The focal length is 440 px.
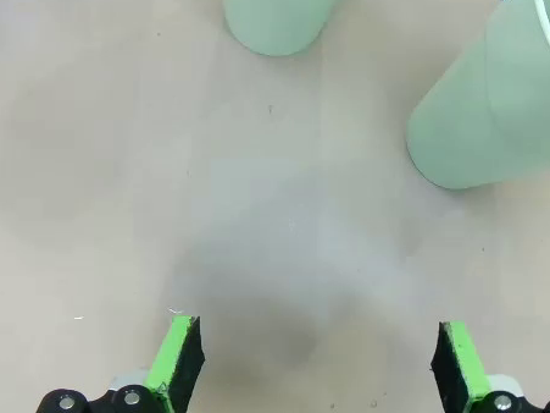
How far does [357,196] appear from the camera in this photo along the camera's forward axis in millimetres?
267

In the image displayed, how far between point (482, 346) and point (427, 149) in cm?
13.9

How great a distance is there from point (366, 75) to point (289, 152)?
76mm

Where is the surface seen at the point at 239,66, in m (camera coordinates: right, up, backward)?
(-0.023, 0.090, -0.271)

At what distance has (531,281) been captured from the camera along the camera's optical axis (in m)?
0.270

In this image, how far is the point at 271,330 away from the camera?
0.253 m

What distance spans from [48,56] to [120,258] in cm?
14.8

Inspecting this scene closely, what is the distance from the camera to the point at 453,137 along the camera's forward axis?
8.29 inches

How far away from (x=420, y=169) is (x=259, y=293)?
0.421 ft

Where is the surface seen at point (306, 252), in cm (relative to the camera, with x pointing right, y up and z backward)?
(1.9, -2.8, -26.0)

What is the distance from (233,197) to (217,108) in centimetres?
5.7

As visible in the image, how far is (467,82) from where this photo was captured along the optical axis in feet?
0.590

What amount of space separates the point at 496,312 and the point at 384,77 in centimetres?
17.8

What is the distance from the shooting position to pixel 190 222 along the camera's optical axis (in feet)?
0.842

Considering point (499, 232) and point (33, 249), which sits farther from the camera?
point (499, 232)

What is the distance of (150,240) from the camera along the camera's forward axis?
25.3cm

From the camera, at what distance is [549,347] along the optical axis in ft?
0.873

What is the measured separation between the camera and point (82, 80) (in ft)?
0.857

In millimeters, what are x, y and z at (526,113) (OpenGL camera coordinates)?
(96, 35, -145)
